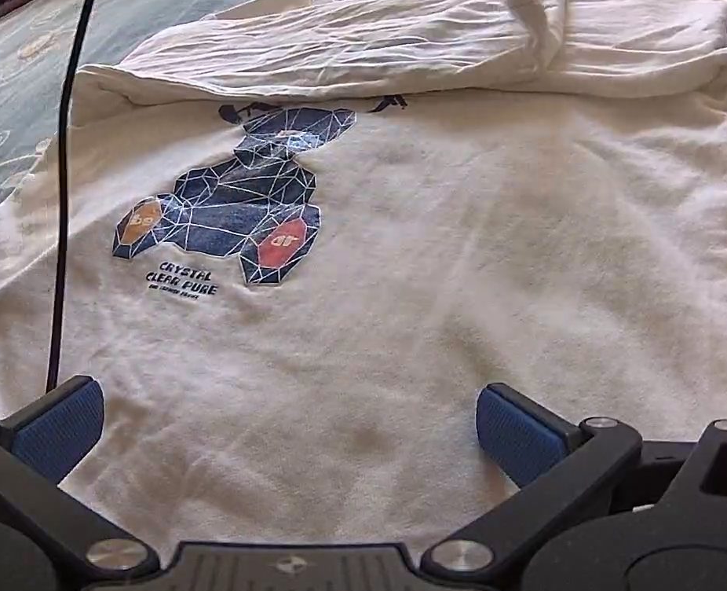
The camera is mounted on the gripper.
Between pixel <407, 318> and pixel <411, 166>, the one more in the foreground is pixel <407, 318>.
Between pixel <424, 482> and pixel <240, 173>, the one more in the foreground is pixel <424, 482>.
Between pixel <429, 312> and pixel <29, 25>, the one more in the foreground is pixel <429, 312>.
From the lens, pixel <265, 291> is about 21.5 cm away.
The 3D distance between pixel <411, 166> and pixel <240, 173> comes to 8.4 cm.
